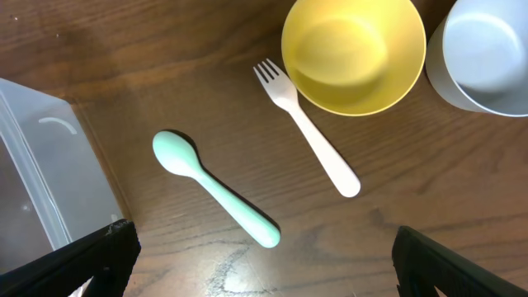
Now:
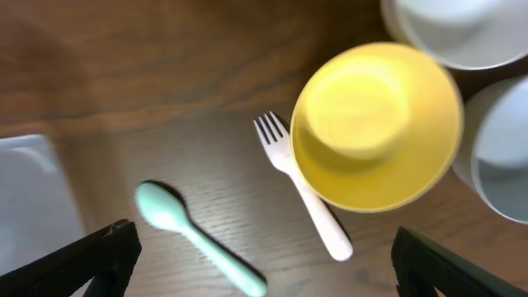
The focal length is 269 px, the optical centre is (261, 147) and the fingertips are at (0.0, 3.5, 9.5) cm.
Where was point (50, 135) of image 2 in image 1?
[82, 96]
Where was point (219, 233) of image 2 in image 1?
[231, 177]
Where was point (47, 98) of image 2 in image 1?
[79, 66]
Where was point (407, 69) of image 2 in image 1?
[376, 7]
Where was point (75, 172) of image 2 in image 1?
[102, 127]
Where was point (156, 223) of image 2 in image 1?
[172, 169]
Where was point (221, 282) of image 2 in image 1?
[235, 234]
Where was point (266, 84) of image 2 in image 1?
[260, 38]
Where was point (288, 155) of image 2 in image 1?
[286, 94]
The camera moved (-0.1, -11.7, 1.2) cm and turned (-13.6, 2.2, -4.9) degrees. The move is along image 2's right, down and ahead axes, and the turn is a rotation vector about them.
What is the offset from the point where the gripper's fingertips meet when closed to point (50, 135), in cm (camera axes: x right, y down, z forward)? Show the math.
Match in image 1: (82, 96)
Lens distortion: small
Without the rotation = (82, 96) rotated by (13.6, -2.2, 4.9) degrees = (59, 5)
Disparity in y = 5 - 135 = -130 px
Pixels from centre = 5 - 147 = -142 px
Depth = (focal length * move down - pixels from centre * move ahead) / disparity = (269 * (-11.7) - (-142) * 1.2) / (-130) = (-3147.3 - (-170.4)) / (-130) = -2976.9 / (-130) = 22.9 cm
Right of the camera: about -18.2 cm
Down from the camera: about -1.0 cm
From the fingertips = (right, down, depth) - fingertips = (-18.2, -1.0, 22.9) - (0.0, 3.5, 9.5) = (-18.2, -4.5, 13.4) cm
Would the fingertips close on that exact spot? no
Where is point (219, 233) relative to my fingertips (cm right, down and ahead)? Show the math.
Match in image 1: (231, 177)
Lens distortion: small
Without the rotation = (231, 177) rotated by (13.6, -2.2, 4.9) degrees = (221, 110)
Disparity in y = 110 - 233 = -123 px
Pixels from centre = 110 - 147 = -37 px
Depth = (focal length * move down - pixels from centre * move ahead) / disparity = (269 * (-11.7) - (-37) * 1.2) / (-123) = (-3147.3 - (-44.4)) / (-123) = -3102.9 / (-123) = 25.2 cm
Right of the camera = (x - centre x) * depth / focal length = (219 - 261) * 25.2 / 269 = -3.9 cm
Down from the camera = (y - centre y) * depth / focal length = (233 - 147) * 25.2 / 269 = 8.1 cm
From the fingertips = (right, down, depth) - fingertips = (-3.9, 8.1, 25.2) - (0.0, 3.5, 9.5) = (-3.9, 4.6, 15.7) cm
Would the fingertips close on that exact spot? no
